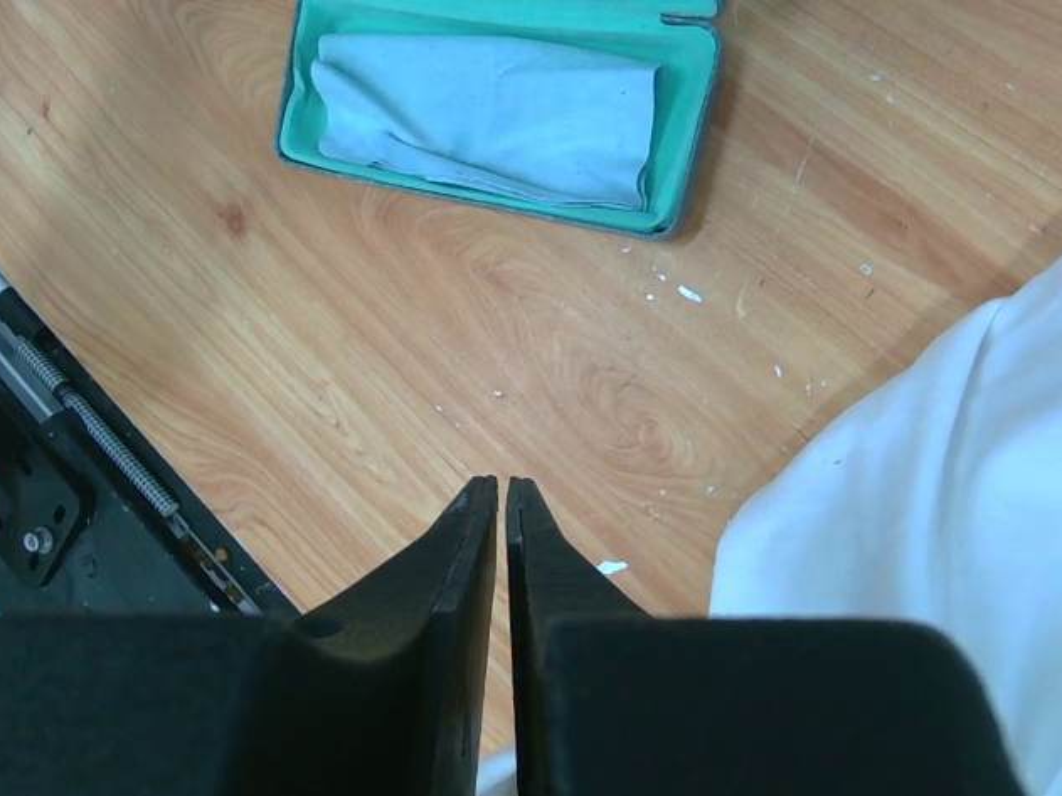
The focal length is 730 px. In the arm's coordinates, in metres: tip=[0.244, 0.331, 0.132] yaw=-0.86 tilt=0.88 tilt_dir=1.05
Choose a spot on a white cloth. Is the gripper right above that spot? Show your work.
White cloth: pixel (1010, 505)
Spot straight below the gripper: (635, 441)
Gap right in the image ≈ 0.099 m
Gap up in the image ≈ -0.003 m
Image right, in the arm's axes = (cos(yaw), sin(yaw)) = (cos(-0.86), sin(-0.86)) = (0.652, -0.758)
Image up, in the arm's axes = (-sin(yaw), cos(yaw)) = (0.758, 0.652)
Move = gap right × image right + gap up × image up = 0.099 × (0.652, -0.758) + (-0.003) × (0.758, 0.652) = (0.062, -0.077) m
Target = tip + move = (0.244, 0.331) + (0.062, -0.077) = (0.306, 0.254) m
Length of the move = √(0.062² + (-0.077)²) = 0.099 m
Lined up (within 0.02 m)? 0.099 ≥ 0.02, so no
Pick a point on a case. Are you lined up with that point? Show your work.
Case: pixel (663, 32)
Spot straight below the gripper: (635, 441)
Gap right in the image ≈ 0.013 m
Gap up in the image ≈ 0.129 m
Image right, in the arm's axes = (cos(yaw), sin(yaw)) = (cos(-0.86), sin(-0.86)) = (0.652, -0.758)
Image up, in the arm's axes = (-sin(yaw), cos(yaw)) = (0.758, 0.652)
Move = gap right × image right + gap up × image up = 0.013 × (0.652, -0.758) + 0.129 × (0.758, 0.652) = (0.106, 0.074) m
Target = tip + move = (0.244, 0.331) + (0.106, 0.074) = (0.350, 0.405) m
Length of the move = √(0.106² + 0.074²) = 0.129 m
Lined up (within 0.02 m)? 0.129 ≥ 0.02, so no
